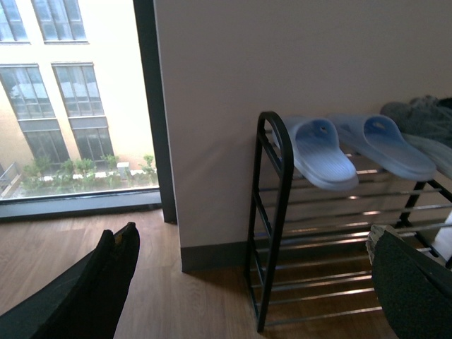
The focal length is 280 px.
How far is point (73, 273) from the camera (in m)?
0.07
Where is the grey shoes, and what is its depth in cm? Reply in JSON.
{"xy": [424, 121], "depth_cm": 51.5}
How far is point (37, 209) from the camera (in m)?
1.09
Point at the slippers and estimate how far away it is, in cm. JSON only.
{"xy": [372, 147], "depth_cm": 50.1}
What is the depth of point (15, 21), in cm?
75.8
